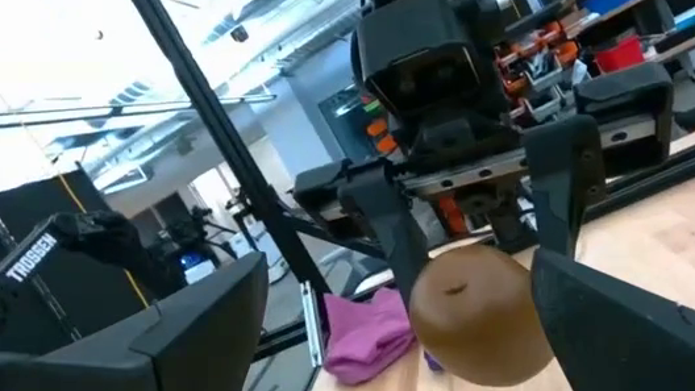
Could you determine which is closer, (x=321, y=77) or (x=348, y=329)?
(x=348, y=329)

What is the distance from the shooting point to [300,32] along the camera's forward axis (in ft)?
16.777

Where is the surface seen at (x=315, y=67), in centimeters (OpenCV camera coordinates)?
(-39.5, -157.9, 528.1)

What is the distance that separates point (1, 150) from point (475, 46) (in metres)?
4.266

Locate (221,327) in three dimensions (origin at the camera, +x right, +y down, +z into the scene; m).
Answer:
(-0.023, 0.024, 0.078)

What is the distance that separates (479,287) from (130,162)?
5.175m

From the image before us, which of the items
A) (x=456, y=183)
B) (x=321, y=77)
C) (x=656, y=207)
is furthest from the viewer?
(x=321, y=77)

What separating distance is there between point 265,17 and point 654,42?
3.830m

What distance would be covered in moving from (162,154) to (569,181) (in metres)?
5.116

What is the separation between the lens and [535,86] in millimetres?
2076

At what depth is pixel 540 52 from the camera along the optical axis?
6.758ft

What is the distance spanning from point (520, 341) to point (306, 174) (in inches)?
5.73

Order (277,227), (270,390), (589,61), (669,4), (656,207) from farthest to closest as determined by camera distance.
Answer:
(669,4) > (270,390) > (589,61) > (277,227) > (656,207)

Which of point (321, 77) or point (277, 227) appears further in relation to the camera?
point (321, 77)

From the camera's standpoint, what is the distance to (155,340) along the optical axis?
6.2 centimetres

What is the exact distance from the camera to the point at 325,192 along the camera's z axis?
0.793 ft

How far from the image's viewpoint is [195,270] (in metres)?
4.139

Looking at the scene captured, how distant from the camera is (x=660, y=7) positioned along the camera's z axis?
3797 millimetres

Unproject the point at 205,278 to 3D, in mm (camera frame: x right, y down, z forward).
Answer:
(-29, 17, 87)

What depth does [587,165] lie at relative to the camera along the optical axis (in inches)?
7.15

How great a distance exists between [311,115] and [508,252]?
479.1 cm

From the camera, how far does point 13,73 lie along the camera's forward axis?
3.443m

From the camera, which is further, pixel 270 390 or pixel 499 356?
pixel 270 390
